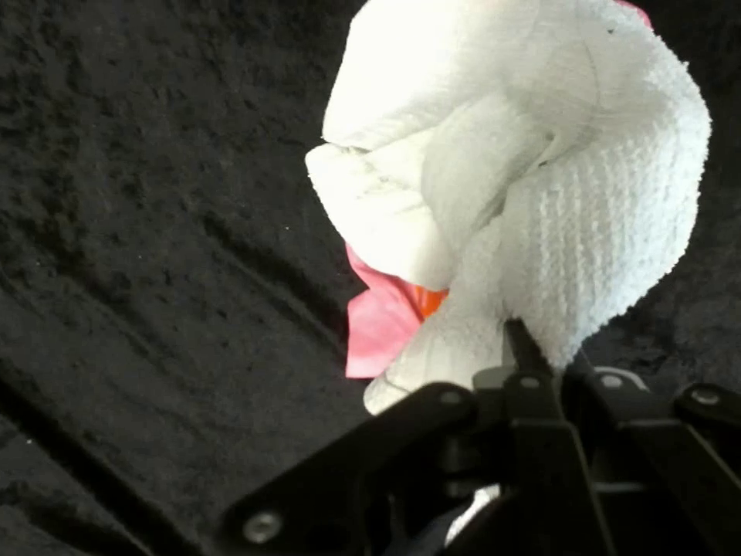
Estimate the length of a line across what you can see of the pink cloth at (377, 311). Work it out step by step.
Physical size ≈ 4.6 cm
Edges: (348, 311), (420, 312)
Size in pixels = √((420 − 348)² + (312 − 311)²) = 72 px
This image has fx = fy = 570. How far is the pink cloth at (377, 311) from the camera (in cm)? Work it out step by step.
Distance from the camera = focal length × physical size / size in pixels = 570 × 4.6 / 72 = 36.4 cm
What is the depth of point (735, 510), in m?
0.080
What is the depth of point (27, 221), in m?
0.347
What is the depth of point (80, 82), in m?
0.324
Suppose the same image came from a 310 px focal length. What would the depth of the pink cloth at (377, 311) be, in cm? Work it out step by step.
Distance from the camera = focal length × physical size / size in pixels = 310 × 4.6 / 72 = 19.8 cm
